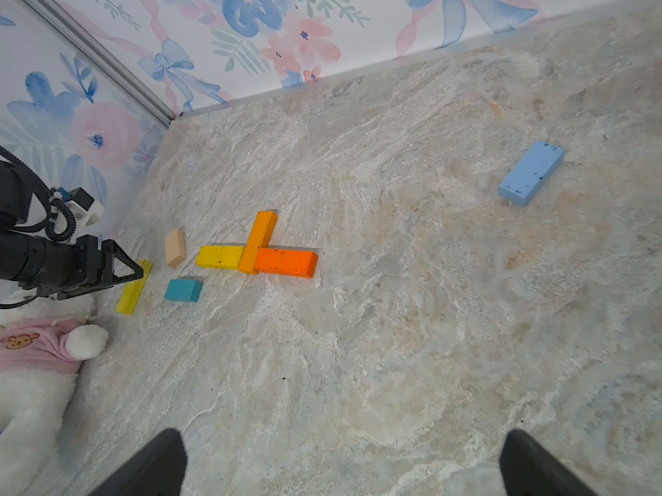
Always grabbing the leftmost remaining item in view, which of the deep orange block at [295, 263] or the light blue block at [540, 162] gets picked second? The light blue block
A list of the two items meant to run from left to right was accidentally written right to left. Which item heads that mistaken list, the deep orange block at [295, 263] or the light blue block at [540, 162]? The light blue block
